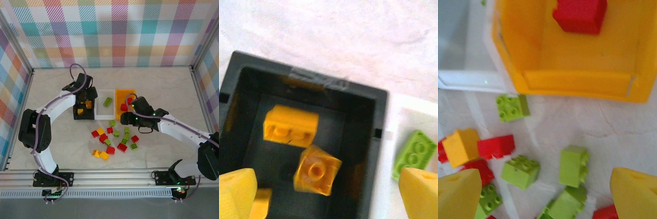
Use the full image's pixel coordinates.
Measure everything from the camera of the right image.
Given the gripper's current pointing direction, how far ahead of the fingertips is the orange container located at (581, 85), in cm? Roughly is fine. 8
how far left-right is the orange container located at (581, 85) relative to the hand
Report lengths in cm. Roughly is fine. right 3
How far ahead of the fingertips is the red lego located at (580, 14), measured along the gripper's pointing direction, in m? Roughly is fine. 0.11
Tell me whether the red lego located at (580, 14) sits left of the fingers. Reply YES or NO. NO
